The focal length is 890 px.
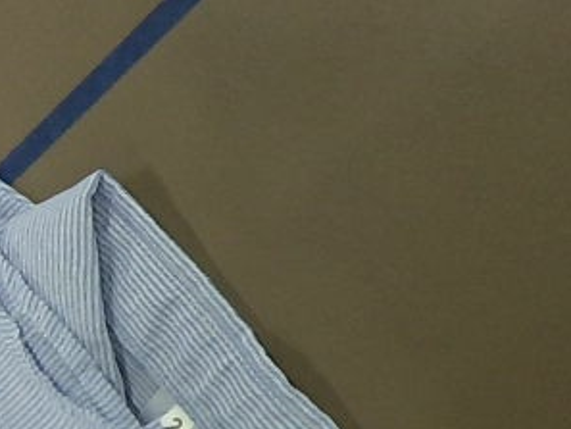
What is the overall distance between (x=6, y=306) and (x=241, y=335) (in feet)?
0.299

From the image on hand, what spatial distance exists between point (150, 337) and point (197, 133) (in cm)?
7.1

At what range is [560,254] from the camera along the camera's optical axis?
0.824ft

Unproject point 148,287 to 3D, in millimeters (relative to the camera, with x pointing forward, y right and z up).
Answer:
(305, -46, -25)

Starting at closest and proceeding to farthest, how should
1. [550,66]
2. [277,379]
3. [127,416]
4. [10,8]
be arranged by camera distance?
1. [550,66]
2. [277,379]
3. [127,416]
4. [10,8]

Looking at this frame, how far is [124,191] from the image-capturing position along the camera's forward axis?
0.308 m

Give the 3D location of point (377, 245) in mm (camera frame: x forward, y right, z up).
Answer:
(274, 29, -10)

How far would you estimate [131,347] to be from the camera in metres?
0.307

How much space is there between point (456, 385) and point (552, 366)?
0.095 feet

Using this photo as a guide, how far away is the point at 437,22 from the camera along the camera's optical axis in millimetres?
269

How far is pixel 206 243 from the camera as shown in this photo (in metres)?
0.299

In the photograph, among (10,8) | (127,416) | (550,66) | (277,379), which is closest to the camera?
(550,66)

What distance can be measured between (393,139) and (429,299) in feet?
0.165

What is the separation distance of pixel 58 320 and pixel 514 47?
0.580ft

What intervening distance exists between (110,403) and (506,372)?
0.444ft

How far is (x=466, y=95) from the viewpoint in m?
0.265

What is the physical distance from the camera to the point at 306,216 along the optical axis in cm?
28.4

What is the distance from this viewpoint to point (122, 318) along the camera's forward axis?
30.8 centimetres

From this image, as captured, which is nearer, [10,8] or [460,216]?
[460,216]

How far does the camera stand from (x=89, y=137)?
31.8 centimetres

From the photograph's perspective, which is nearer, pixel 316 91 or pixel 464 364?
pixel 464 364

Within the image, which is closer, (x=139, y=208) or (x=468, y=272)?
(x=468, y=272)

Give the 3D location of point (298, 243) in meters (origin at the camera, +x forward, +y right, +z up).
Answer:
(0.285, 0.004, -0.009)
